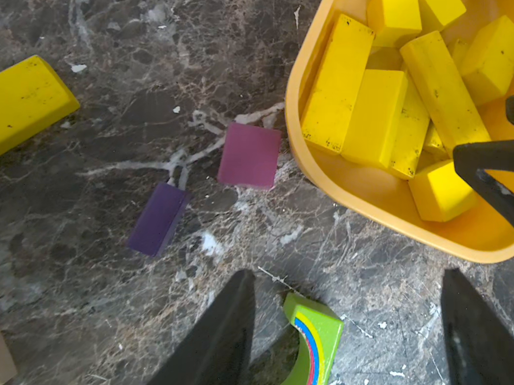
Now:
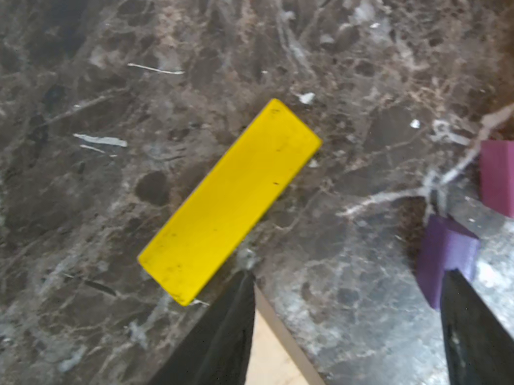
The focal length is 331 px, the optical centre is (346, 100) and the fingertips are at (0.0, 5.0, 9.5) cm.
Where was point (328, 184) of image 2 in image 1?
[75, 145]
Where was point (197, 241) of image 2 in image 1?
out of view
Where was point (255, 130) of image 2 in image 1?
[3, 76]
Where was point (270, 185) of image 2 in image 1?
[3, 126]
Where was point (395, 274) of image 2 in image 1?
[120, 235]
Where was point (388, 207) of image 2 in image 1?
[131, 175]
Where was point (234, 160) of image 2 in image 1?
out of view
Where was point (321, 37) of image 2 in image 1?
[109, 24]
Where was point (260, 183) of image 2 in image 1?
out of view
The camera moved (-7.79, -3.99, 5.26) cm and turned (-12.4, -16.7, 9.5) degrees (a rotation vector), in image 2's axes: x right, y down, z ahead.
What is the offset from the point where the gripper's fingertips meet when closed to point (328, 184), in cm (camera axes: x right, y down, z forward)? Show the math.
In image 1: (75, 145)
Lens distortion: small
Corrected for the turn = (75, 145) rotated by (12.4, 16.7, -9.5) degrees = (214, 101)
Parallax in x = 214 - 328 = -114 px
Pixels from centre = 214 - 346 = -132 px
Depth = (focal length · move right - pixels from centre · move ahead) / parallax = (331 · (-7.79) - (-132) · 5.26) / (-114) = (-2578.49 - (-694.32)) / (-114) = -1884.17 / (-114) = 16.5 cm
Right of the camera ≈ -0.9 cm
Down from the camera ≈ 4.0 cm
From the fingertips = (right, down, depth) - fingertips = (-0.9, 4.0, 16.5) - (0.0, 5.0, 9.5) = (-0.9, -1.0, 7.0) cm
Is that point where the fingertips would close? no
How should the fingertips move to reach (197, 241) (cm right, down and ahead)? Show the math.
In image 1: out of view, so can't triangulate
Depth by eye ≈ 14.7 cm
Right of the camera ≈ -6.6 cm
Down from the camera ≈ 5.9 cm
From the fingertips = (right, down, depth) - fingertips = (-6.6, 5.9, 14.7) - (0.0, 5.0, 9.5) = (-6.6, 0.9, 5.2) cm
Is that point where the fingertips would close? no
